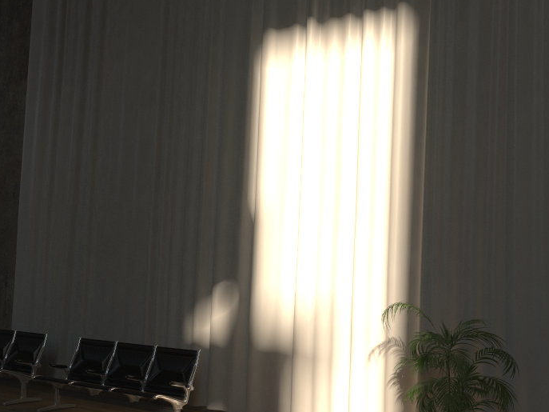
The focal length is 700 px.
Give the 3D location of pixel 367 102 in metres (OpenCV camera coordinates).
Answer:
(0.96, -1.06, 7.43)

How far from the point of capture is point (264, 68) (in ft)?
26.6

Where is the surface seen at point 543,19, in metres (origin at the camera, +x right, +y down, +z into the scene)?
(2.42, -1.67, 6.64)

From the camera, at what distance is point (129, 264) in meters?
8.93

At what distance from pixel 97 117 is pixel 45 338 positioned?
9.97ft

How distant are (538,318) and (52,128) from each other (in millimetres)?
6872

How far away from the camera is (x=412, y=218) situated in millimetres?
7040

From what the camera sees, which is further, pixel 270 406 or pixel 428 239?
pixel 270 406

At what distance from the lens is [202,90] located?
8641mm

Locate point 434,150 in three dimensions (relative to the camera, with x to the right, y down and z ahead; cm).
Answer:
(155, -54, 700)

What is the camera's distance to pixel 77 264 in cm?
949

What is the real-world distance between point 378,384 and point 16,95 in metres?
7.15

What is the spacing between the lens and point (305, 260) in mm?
7544

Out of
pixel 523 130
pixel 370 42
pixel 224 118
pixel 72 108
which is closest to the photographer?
pixel 523 130

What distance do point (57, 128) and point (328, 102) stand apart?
4.29 m

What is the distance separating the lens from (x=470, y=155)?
6.78 m

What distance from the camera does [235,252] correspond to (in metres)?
8.02

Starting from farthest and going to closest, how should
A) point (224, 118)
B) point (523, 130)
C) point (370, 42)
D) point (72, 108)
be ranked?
point (72, 108), point (224, 118), point (370, 42), point (523, 130)

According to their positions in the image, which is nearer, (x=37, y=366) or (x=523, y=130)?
(x=523, y=130)

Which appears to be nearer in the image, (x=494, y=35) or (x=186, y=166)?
(x=494, y=35)

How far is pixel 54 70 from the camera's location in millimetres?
10042

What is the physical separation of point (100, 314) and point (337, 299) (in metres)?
3.47

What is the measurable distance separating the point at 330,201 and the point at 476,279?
1.75 meters
